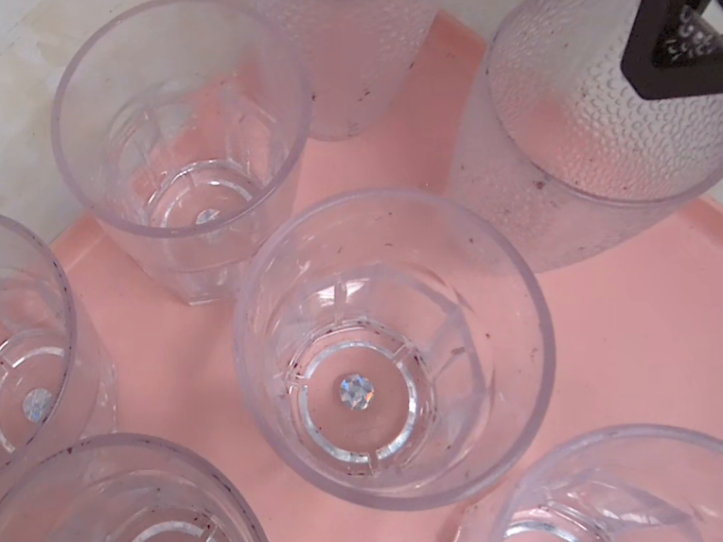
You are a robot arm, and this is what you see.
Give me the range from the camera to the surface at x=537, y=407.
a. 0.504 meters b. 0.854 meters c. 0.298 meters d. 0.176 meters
d
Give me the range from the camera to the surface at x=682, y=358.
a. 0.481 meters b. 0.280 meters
b
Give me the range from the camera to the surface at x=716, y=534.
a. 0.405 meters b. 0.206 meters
b
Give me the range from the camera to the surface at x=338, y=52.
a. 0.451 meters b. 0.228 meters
b
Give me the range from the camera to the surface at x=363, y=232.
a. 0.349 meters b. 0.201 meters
b
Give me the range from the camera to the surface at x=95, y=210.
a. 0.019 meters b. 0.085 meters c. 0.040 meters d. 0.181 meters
d
